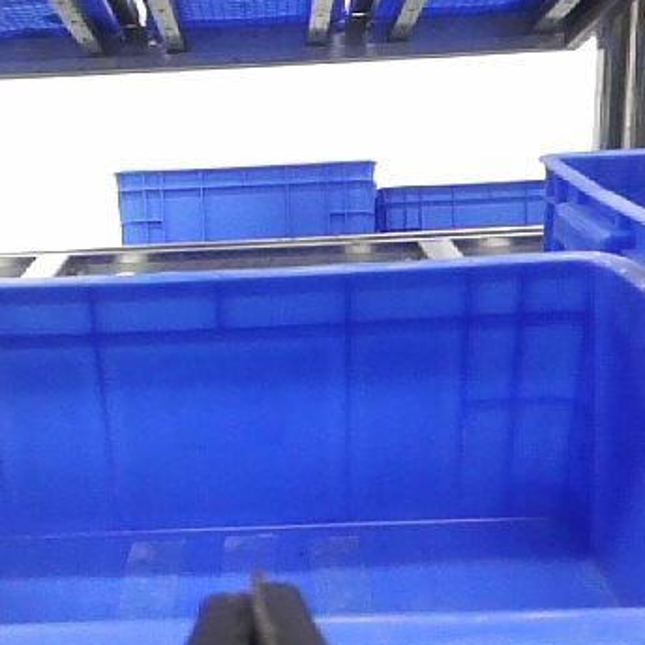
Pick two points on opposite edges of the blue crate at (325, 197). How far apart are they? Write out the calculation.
Real size ≈ 42.7 cm
Edges: (120, 208), (375, 196)
Size in the image = √((375 − 120)² + (208 − 196)²) = 255 px
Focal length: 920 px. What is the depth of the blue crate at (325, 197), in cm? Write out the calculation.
Depth = focal length × real size ÷ size in the image = 920 × 42.7 ÷ 255 = 154.1 cm
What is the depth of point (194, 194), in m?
1.544
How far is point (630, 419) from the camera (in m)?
0.456
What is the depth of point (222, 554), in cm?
53.5
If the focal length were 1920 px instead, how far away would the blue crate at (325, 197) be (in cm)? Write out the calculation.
Depth = focal length × real size ÷ size in the image = 1920 × 42.7 ÷ 255 = 321.5 cm
